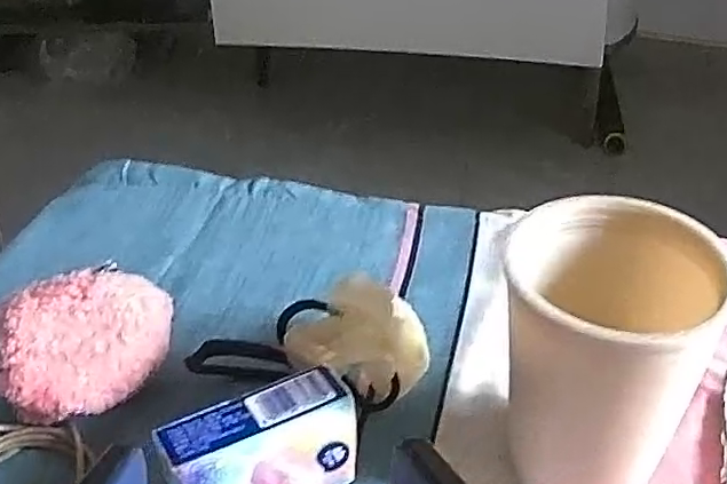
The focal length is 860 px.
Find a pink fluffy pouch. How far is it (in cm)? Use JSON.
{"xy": [83, 343], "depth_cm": 34.8}
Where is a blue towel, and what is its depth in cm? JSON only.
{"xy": [237, 235], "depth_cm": 49.0}
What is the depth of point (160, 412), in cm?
38.1
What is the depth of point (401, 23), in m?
1.18
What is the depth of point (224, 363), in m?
0.39
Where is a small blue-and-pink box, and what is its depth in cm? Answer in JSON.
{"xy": [260, 469], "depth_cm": 30.4}
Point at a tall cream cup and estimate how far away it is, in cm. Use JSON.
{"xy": [615, 343], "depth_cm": 24.6}
